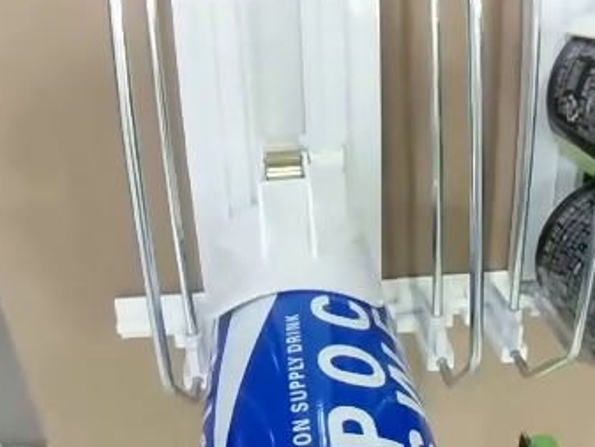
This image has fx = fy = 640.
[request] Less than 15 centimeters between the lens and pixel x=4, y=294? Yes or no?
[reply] No
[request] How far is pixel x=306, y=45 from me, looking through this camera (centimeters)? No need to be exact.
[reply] About 20 centimeters.
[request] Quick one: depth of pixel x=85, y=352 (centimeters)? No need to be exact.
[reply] Depth: 25 centimeters.
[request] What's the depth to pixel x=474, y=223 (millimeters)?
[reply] That's 227 millimeters.
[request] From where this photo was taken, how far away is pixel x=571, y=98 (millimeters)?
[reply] I'd say 183 millimeters.
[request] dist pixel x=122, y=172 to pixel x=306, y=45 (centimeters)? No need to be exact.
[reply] ~8 centimeters
